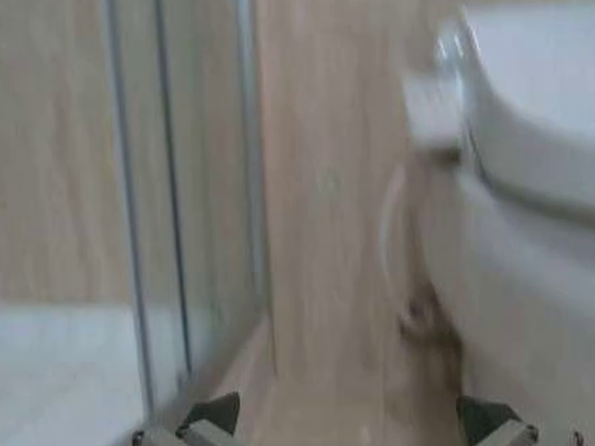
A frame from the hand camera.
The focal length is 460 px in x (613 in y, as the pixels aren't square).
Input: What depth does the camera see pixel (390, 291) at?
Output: 101.3 cm
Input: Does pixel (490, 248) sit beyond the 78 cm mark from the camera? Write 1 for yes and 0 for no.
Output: 0
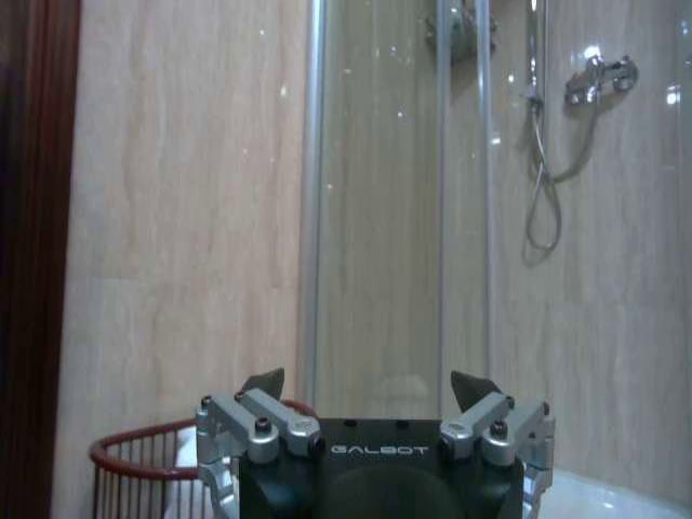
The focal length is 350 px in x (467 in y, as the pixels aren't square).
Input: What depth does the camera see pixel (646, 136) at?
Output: 111.8 cm
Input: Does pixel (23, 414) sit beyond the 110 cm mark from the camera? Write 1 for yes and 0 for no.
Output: 0
